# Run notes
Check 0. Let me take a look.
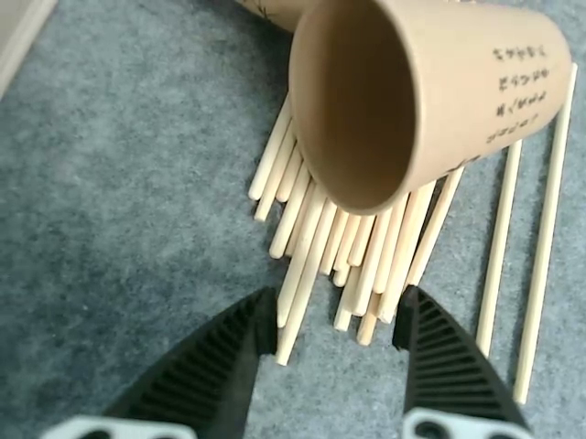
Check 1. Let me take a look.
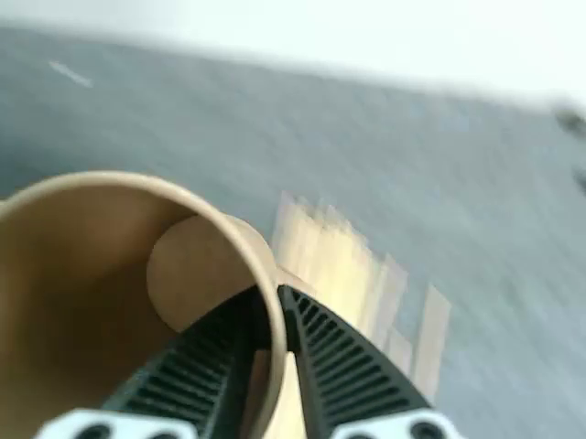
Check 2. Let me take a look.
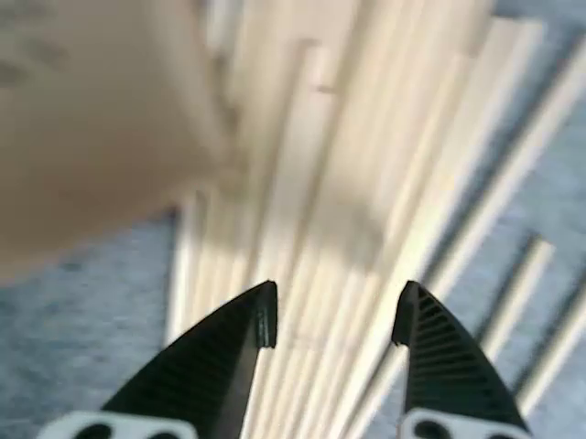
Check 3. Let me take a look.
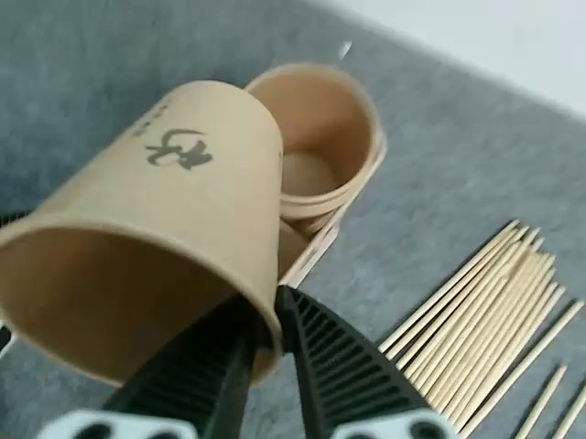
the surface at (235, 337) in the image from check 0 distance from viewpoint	4.2 in.
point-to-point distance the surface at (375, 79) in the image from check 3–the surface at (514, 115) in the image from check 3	6.2 in.
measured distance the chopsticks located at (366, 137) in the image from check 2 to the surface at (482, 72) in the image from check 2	1.6 in.
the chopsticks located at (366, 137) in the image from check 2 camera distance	5.2 in.
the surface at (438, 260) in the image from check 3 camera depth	15.1 in.
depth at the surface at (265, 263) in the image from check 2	5.8 in.
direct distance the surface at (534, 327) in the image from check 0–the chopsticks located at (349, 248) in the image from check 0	3.7 in.
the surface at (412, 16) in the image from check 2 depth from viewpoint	4.7 in.
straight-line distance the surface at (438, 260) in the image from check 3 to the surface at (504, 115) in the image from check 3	7.8 in.
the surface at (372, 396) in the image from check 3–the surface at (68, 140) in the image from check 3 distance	16.3 in.
